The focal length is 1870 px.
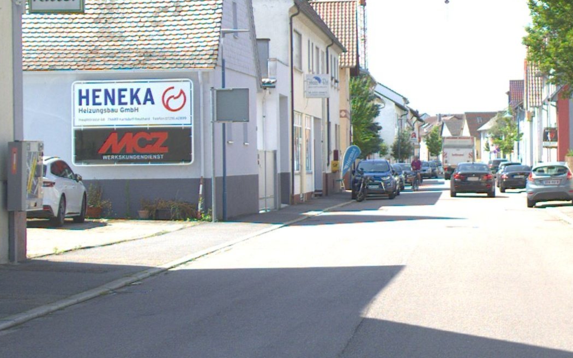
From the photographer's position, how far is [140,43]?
48.0 meters

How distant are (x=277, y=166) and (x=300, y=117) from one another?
8021mm

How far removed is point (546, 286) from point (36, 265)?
804cm

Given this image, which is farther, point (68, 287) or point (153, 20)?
point (153, 20)

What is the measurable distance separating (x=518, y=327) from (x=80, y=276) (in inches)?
360

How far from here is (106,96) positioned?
4743 cm

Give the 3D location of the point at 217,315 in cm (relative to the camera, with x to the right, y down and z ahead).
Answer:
(-70, 139, 1912)

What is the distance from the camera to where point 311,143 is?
68141 millimetres

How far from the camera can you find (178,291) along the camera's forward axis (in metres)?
22.8

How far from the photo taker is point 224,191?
4717 centimetres

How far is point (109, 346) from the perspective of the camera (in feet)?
52.7

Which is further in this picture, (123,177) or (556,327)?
(123,177)

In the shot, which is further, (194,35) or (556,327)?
(194,35)

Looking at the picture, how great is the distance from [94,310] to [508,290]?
4.92 m

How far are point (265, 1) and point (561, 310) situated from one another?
35212 millimetres

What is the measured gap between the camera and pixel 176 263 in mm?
28436

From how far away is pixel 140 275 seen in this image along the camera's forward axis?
83.8 feet

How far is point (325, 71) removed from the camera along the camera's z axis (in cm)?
7094

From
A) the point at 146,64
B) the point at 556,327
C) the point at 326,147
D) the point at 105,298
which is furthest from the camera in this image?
the point at 326,147

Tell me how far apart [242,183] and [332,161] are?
106ft

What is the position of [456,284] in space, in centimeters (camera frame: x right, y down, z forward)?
(208, 129, 2295)

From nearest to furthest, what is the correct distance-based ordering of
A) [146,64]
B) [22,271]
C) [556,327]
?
1. [556,327]
2. [22,271]
3. [146,64]

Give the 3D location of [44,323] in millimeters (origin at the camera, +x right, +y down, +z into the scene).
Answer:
(-2448, 1459, 18917)
